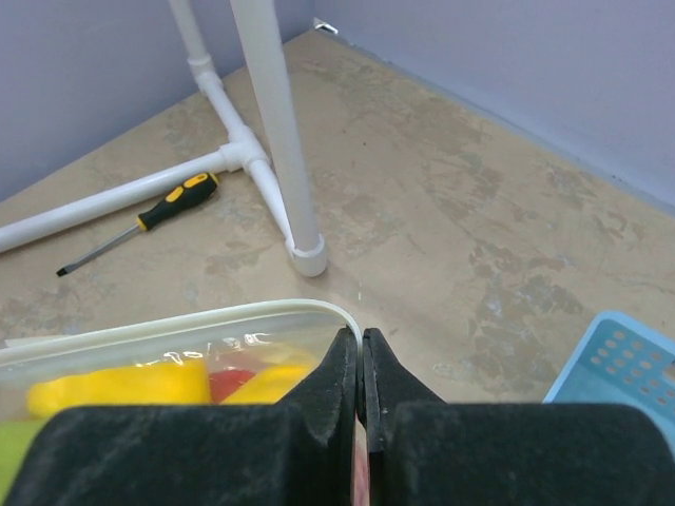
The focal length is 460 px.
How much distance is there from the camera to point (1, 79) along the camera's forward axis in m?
0.553

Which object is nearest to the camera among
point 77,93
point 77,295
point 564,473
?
point 564,473

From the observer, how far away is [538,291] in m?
0.466

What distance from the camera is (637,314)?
442mm

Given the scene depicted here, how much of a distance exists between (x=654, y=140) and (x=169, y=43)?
64.8cm

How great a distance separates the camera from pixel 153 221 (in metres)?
0.542

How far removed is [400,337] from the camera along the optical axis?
1.471 ft

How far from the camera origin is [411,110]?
64.9 centimetres

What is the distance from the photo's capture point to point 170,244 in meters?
0.536

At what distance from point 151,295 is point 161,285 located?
1.5 centimetres

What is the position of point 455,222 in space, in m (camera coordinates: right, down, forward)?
(0.137, -0.035, 0.525)

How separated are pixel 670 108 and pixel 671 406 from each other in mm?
325

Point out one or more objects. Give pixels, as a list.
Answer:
- strip [122, 335]

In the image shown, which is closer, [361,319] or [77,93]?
[361,319]

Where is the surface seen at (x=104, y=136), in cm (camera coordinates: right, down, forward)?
(-32.8, -16.5, 67.0)

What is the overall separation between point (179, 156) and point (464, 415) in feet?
2.105

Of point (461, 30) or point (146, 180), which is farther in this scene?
point (461, 30)

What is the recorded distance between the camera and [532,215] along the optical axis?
52.5cm
